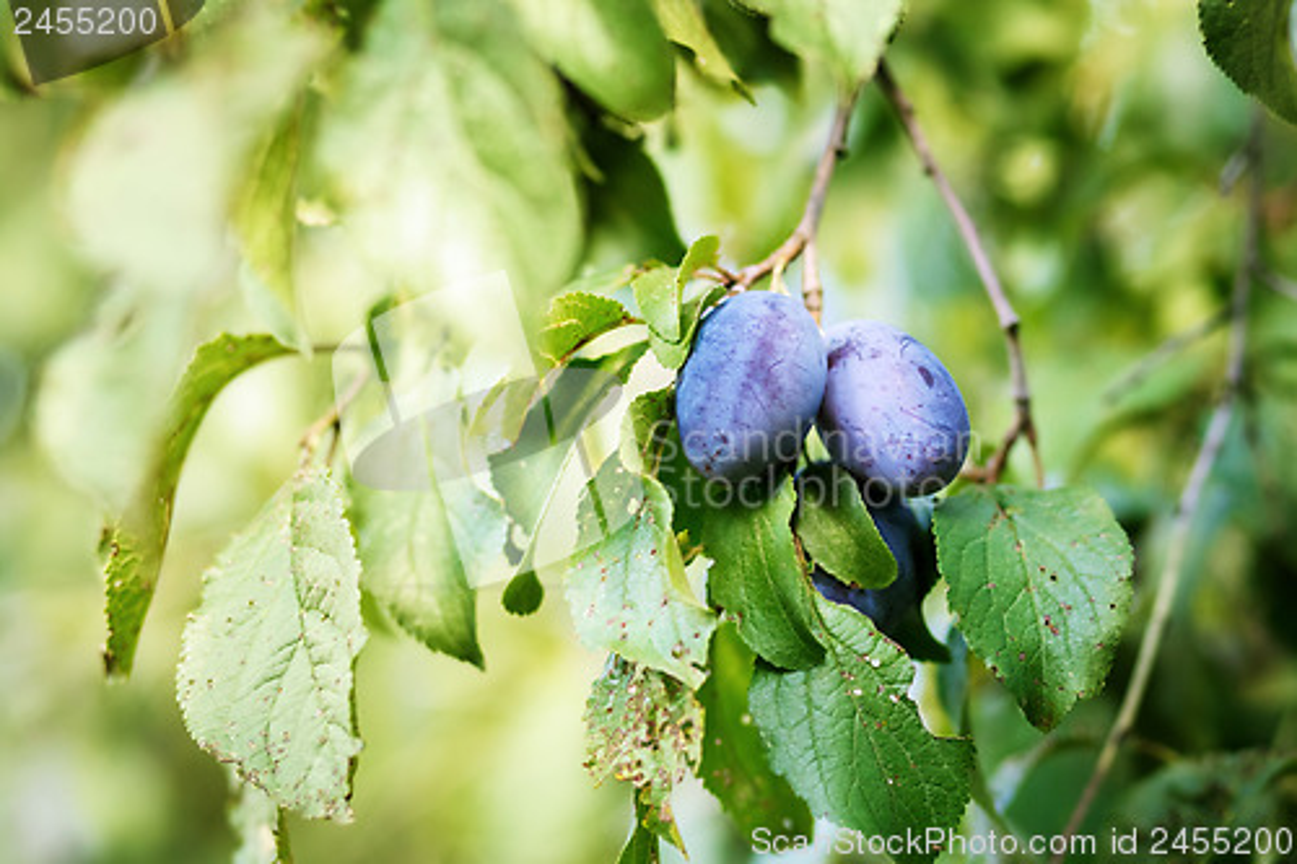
1. need distance the twig near 987,281 to the fruit cluster near 846,411
Use m. Roughly is fine. Answer in JSON.
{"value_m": 0.09}
2. need distance the plum near 750,387 to the green leaf near 281,652
Use m. Roughly is fine. Answer in JSON.
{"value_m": 0.11}
3. need distance point 405,263 to point 408,442
Use m. Roughly is fine. Answer in JSON.
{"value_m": 0.07}
4. need distance point 712,354 to point 112,457
Use m. Roughly is fine. Answer in JSON.
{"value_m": 0.12}
5. Depth reading at the fruit cluster? Use m. Roughly is fine. Answer in JSON.
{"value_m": 0.37}
6. Can you tell how far the green leaf near 281,652 is from the camera? Use m. Roughly is fine. Answer in JSON.
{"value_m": 0.35}
7. What is the distance between the camera and the twig near 987,281? Use m. Roughly is fine. Answer in JSON.
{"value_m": 0.44}
8. Distance of the plum near 750,387 from the lens? Use m. Roughly is fine. Answer in JSON.
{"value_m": 0.35}
